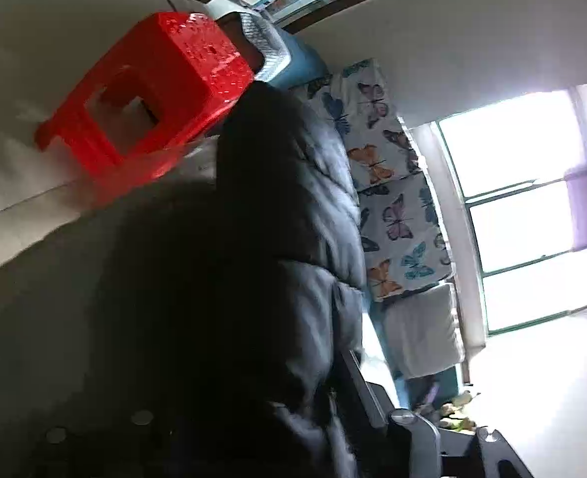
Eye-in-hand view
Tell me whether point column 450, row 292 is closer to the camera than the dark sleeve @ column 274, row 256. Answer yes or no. no
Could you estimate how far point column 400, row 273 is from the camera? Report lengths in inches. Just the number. 63.0
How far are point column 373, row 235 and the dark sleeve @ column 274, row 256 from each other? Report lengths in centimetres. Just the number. 152.7
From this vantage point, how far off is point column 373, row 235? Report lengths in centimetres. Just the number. 156.1
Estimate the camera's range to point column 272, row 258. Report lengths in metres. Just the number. 0.093
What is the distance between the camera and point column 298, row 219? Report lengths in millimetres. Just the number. 101
